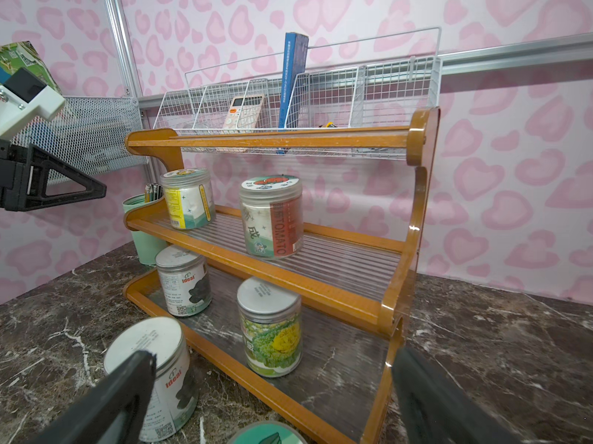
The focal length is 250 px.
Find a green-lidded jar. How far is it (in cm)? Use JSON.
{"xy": [271, 195], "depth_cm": 29.3}
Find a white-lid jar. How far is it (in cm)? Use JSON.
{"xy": [269, 306], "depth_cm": 30.4}
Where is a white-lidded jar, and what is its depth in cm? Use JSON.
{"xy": [182, 269], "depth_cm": 41.7}
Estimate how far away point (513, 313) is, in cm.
41.6
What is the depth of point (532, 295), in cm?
44.9
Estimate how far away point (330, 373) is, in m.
0.346
